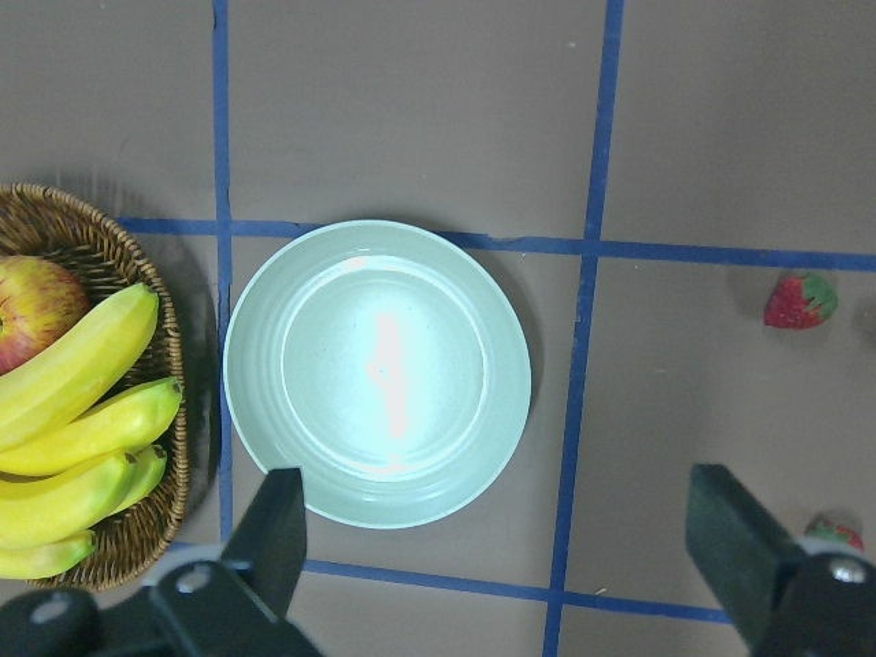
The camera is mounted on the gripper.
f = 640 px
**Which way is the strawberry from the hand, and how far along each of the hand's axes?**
To get to the strawberry: 7.0 in right, 0.5 in up and 8.0 in forward.

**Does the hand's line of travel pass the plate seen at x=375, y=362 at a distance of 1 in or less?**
no

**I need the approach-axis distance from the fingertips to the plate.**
Roughly 9.9 in.

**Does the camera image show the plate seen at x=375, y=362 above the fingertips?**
Yes.

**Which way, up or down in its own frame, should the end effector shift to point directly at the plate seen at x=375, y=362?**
To aim directly at the plate seen at x=375, y=362, the end effector must shift, in its own frame, down.

